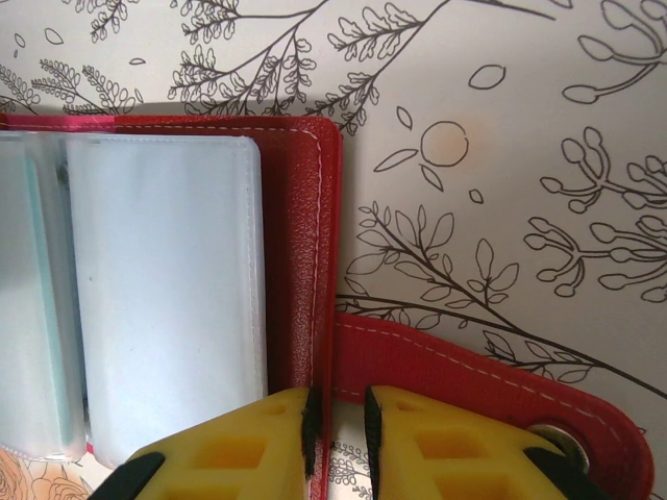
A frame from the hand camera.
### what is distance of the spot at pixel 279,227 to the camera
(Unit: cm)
~8.9 centimetres.

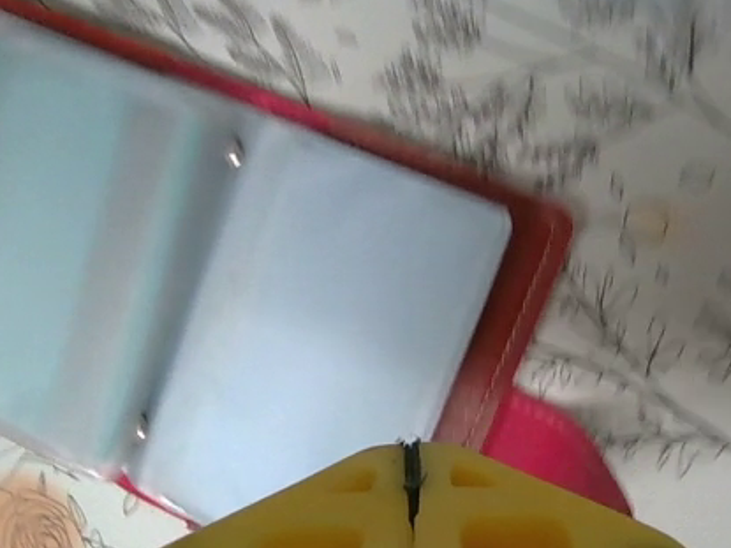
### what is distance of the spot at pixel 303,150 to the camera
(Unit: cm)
~15.0 centimetres.

